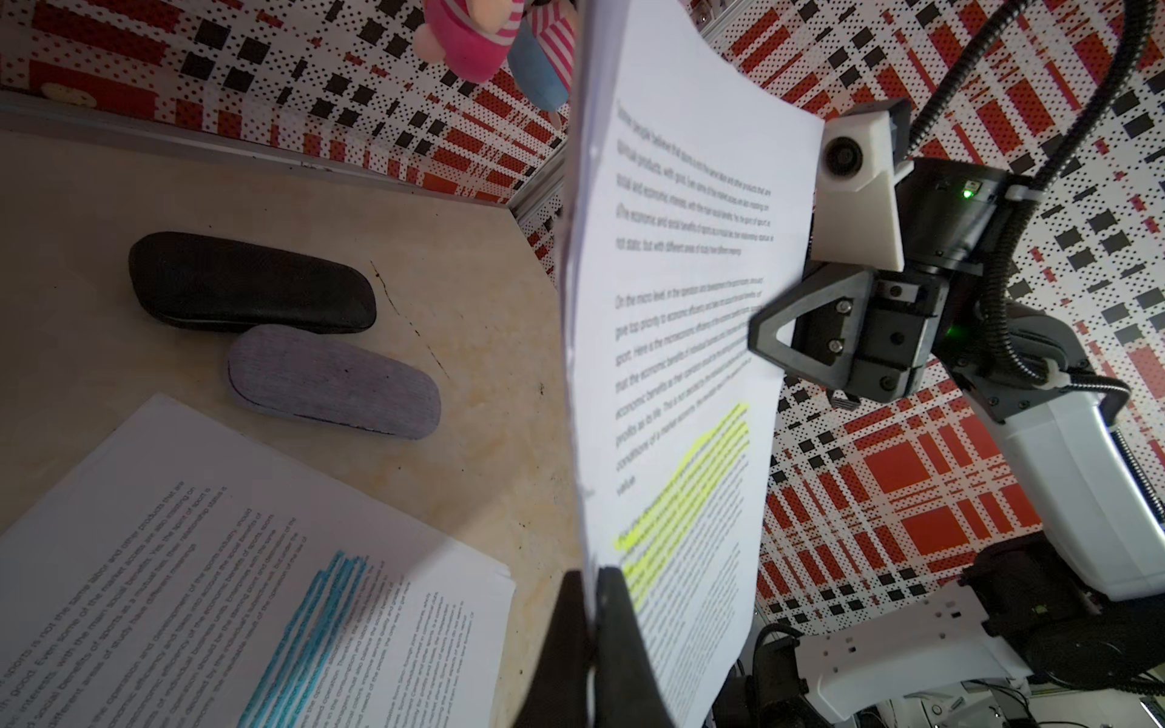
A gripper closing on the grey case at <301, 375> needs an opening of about 0.061 m.
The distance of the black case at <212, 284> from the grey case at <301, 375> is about 0.080 m.
